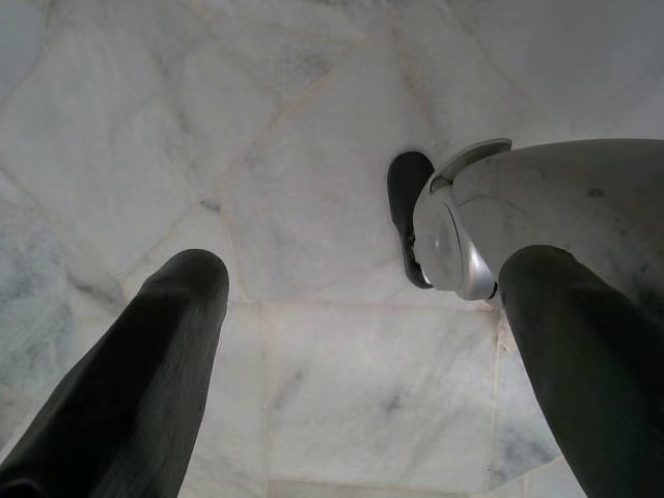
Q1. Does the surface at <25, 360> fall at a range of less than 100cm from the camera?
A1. yes

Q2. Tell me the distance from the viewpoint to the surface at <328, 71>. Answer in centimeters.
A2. ~53.0cm

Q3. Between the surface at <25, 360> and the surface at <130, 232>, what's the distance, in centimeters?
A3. ~27.4cm

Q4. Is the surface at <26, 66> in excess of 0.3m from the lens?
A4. yes

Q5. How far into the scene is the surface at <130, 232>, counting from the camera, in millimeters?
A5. ~590mm

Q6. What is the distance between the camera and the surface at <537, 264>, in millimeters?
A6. ~90mm

